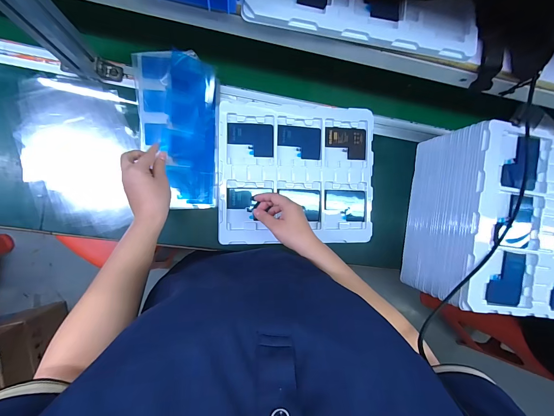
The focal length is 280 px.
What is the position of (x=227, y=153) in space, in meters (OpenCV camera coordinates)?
(-0.098, -0.107, 0.548)

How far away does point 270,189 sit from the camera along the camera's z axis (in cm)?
56.4

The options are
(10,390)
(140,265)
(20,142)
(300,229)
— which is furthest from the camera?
(20,142)

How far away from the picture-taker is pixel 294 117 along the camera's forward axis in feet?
1.861

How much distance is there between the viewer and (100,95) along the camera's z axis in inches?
20.63

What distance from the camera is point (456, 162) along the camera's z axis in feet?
1.694

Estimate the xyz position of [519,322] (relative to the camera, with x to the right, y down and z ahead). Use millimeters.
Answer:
(866, 408, 995)

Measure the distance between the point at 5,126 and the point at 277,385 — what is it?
2.107 ft

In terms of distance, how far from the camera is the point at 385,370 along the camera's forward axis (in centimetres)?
20.8

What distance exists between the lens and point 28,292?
3.729 feet

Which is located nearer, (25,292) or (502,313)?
(502,313)

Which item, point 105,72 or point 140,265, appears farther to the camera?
point 105,72

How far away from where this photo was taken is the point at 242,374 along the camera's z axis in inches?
7.43

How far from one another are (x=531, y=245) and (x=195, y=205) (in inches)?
23.42

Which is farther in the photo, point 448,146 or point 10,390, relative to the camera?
point 448,146

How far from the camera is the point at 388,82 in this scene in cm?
66.3

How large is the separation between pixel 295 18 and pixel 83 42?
35.8 cm

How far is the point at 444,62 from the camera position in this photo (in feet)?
1.319

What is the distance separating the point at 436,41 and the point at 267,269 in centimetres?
39.1

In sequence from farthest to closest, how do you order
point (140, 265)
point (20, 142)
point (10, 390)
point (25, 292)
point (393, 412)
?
point (25, 292), point (20, 142), point (140, 265), point (10, 390), point (393, 412)

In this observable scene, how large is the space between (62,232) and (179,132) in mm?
290

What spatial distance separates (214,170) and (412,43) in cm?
38.2

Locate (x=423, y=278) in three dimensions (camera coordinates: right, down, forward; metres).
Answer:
(0.293, 0.142, 0.558)
